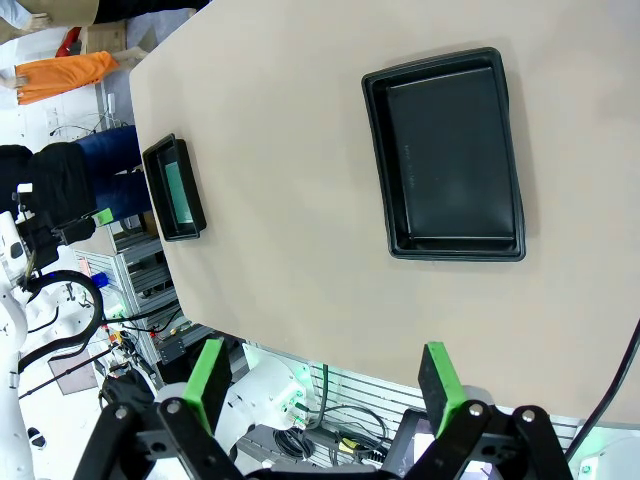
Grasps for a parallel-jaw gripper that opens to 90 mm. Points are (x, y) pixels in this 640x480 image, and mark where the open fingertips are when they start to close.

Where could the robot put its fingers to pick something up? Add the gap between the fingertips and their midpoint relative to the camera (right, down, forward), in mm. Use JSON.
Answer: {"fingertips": [[368, 158], [415, 150]], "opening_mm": 56, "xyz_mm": [75, -99, 359]}

